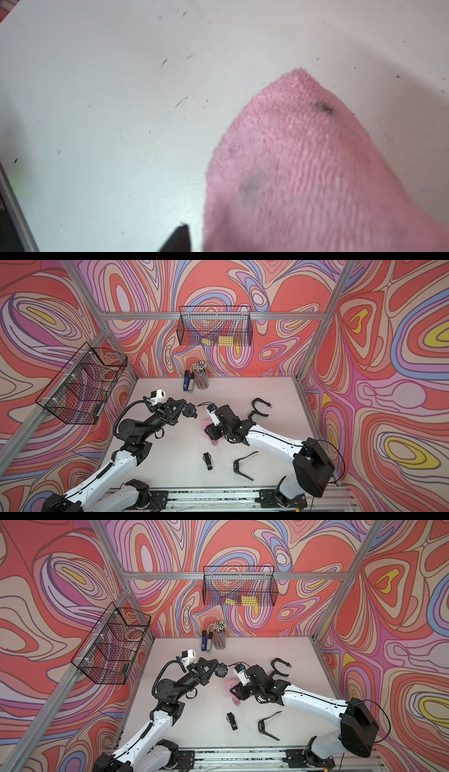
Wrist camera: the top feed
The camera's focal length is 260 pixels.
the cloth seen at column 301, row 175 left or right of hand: right
